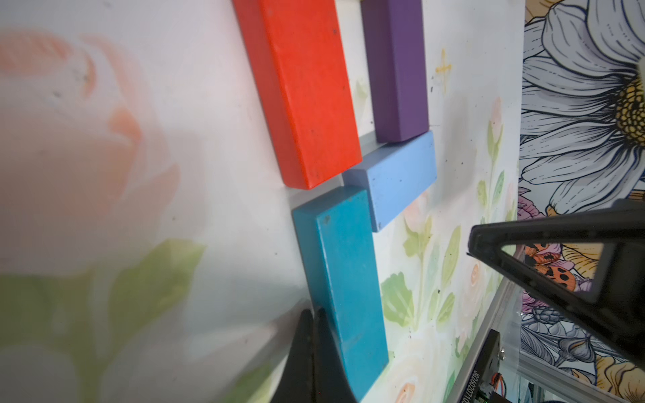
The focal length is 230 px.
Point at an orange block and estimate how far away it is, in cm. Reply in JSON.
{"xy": [290, 30], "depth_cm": 6.4}
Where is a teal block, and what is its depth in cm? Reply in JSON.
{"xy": [332, 221], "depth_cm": 8.4}
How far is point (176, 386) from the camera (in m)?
0.069
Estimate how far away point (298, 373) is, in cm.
6.4
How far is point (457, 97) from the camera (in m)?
0.177
